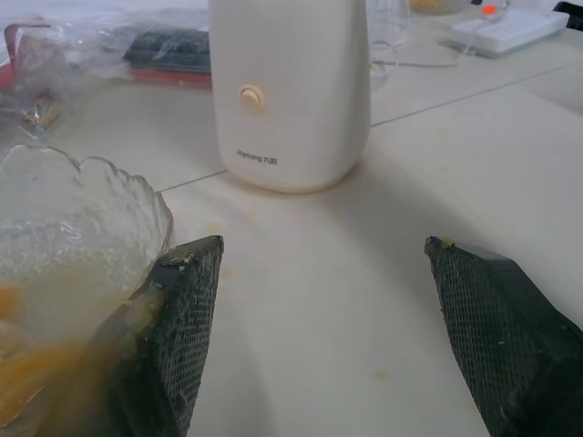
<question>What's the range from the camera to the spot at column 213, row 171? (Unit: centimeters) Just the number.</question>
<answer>33.4</answer>
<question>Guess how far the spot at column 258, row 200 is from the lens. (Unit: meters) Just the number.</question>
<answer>0.298</answer>
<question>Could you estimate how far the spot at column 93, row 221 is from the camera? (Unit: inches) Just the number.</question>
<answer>9.3</answer>
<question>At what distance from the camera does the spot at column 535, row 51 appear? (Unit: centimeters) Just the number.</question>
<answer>52.9</answer>
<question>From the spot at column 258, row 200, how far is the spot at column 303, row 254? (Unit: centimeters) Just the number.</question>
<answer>7.3</answer>
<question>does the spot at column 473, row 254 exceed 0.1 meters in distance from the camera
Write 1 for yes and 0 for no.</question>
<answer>0</answer>
